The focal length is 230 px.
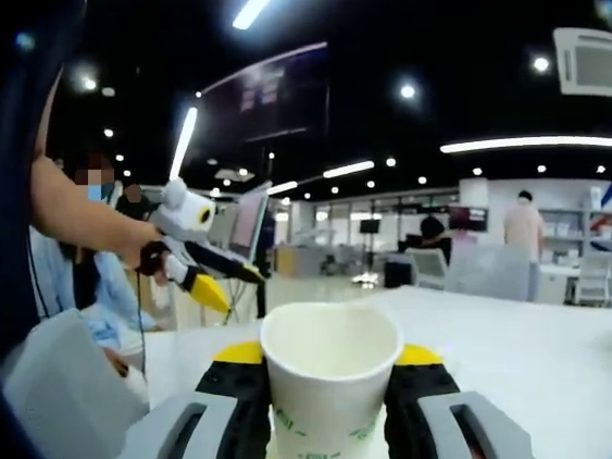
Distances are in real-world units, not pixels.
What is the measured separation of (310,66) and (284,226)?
18.142 ft

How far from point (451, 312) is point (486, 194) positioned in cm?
485.5

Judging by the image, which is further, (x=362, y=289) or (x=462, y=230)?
(x=362, y=289)

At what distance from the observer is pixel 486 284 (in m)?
0.829

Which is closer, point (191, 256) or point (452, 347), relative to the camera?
point (191, 256)

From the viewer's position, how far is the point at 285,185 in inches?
239.74

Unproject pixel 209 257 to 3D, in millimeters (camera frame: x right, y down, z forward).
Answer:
(-154, 42, 342)

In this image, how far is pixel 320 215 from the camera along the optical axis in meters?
6.043

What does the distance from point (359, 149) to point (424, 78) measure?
7.451 ft

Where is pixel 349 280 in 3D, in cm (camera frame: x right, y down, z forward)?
(104.4, 122.0, 540.1)

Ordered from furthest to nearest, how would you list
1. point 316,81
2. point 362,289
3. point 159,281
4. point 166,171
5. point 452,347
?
point 166,171, point 362,289, point 316,81, point 452,347, point 159,281

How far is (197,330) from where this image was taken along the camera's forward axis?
0.501 m

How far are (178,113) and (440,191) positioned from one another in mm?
5796

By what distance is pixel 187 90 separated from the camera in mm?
2364

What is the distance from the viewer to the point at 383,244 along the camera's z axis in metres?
5.595

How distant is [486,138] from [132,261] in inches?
163.79

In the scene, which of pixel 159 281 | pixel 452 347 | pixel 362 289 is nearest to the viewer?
pixel 159 281

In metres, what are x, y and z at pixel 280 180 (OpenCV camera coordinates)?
(-0.683, -1.336, 6.117)

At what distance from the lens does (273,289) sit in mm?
4161

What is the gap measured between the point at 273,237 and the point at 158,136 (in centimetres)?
378.3

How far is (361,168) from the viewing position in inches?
181.89

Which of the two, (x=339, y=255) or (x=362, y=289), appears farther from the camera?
(x=339, y=255)

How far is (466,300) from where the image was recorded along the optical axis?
797 mm
